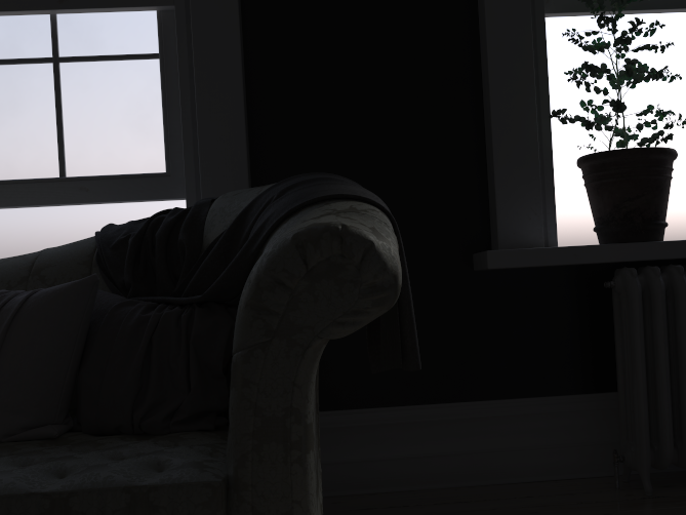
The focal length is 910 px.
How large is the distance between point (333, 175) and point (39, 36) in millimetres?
1598

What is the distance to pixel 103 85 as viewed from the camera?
11.6ft

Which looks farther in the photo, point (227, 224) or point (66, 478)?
point (227, 224)

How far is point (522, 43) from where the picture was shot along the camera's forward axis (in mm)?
3486

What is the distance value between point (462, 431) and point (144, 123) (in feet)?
5.64

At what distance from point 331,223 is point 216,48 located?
176cm

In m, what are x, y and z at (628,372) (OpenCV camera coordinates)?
(1.06, 0.43, 3.31)

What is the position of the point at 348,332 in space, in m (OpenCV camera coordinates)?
(0.01, 0.16, 1.91)

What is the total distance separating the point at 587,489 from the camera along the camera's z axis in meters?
3.33

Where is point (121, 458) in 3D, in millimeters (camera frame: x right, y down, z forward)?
(-518, 470, 2137)

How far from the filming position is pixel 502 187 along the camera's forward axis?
11.4 ft

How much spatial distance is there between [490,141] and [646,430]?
1225 millimetres

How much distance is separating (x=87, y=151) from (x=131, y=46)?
435 millimetres

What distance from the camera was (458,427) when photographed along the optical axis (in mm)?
3544

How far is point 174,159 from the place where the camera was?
3.51 meters

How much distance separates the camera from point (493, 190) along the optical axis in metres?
3.49

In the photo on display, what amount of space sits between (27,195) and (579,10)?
2.25 meters

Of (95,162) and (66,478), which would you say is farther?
(95,162)

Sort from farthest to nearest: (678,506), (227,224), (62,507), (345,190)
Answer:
(678,506)
(227,224)
(345,190)
(62,507)

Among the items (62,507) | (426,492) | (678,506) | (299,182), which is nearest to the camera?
(62,507)

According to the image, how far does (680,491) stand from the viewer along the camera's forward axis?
126 inches

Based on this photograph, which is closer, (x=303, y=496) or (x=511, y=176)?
(x=303, y=496)

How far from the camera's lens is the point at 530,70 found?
3.48m
